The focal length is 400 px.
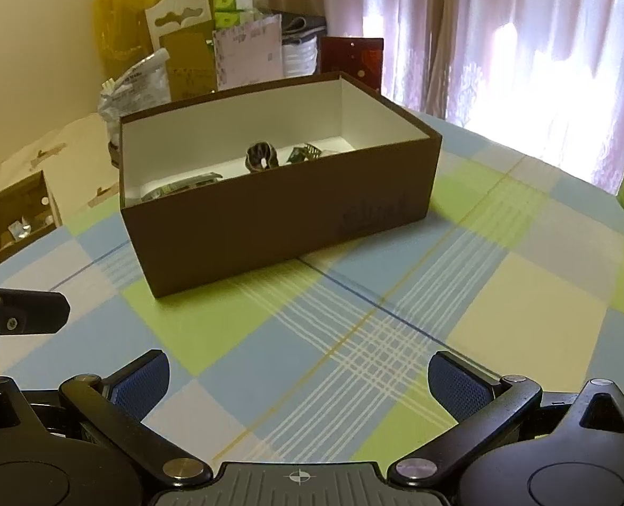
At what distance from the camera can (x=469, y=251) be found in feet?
1.466

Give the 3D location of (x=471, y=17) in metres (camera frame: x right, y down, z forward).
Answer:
(0.603, -0.884, 1.207)

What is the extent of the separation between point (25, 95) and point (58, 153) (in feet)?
1.175

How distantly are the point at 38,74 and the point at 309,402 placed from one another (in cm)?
174.1

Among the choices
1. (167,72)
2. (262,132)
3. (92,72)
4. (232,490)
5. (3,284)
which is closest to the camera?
(232,490)

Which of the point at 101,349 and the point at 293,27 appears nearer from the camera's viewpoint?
the point at 101,349

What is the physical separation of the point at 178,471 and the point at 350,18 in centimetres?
185.1

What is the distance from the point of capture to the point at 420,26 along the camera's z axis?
135.5cm

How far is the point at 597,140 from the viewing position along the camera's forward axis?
1.153 m

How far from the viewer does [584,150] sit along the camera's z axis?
1216mm

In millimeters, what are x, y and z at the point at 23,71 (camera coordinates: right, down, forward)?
(-1198, -769, 1201)

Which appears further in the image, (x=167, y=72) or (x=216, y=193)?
(x=167, y=72)

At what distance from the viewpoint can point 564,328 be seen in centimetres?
35.6

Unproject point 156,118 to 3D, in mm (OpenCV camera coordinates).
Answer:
(-218, -191, 505)

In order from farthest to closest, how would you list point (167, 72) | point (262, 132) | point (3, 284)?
point (167, 72) > point (262, 132) > point (3, 284)

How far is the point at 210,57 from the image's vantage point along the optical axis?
1.157 m

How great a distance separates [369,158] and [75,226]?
0.408 meters

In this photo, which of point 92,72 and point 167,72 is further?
point 92,72

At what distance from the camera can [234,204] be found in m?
0.364

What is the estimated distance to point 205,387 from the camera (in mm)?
319

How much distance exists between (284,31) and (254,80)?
0.981 feet

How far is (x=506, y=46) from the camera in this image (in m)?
1.220

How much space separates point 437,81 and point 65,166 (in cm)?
146.7
